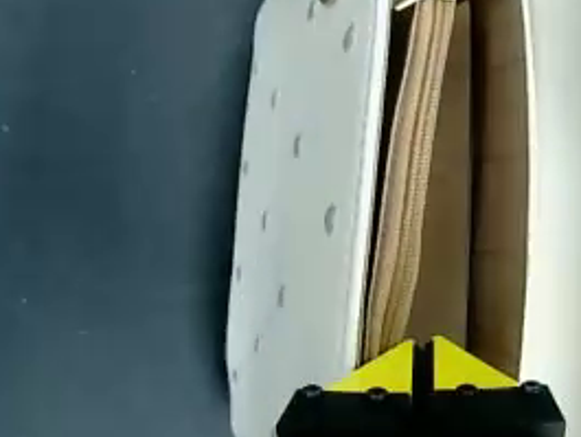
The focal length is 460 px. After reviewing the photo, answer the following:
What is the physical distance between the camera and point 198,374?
0.715 ft

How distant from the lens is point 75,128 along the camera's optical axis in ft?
0.64

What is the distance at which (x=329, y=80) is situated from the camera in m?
0.12

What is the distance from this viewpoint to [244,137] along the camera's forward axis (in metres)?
0.21

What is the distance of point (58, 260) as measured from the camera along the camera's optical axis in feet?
0.64

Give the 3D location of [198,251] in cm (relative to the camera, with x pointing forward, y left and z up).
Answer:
(21.7, 4.4, -1.6)

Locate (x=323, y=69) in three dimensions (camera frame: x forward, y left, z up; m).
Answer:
(0.125, -0.008, 0.041)

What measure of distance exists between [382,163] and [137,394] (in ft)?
0.57

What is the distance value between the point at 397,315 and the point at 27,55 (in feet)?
0.64

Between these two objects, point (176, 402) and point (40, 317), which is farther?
point (176, 402)

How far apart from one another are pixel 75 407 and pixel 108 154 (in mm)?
120

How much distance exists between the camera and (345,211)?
0.11m

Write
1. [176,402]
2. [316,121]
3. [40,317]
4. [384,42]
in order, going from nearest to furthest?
[384,42] → [316,121] → [40,317] → [176,402]

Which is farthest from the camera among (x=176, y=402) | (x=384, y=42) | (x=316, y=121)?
(x=176, y=402)

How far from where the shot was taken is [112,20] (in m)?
0.20

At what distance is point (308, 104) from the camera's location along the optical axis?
0.13 metres

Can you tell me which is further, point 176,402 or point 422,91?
point 176,402

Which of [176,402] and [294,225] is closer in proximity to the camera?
[294,225]

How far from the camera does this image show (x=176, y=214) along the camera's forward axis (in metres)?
0.21

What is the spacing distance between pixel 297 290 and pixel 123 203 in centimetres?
11.2

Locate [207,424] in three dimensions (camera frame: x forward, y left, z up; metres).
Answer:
(0.220, 0.048, -0.104)

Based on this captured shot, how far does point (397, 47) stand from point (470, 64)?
5.6cm

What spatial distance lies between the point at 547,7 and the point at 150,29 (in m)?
0.17
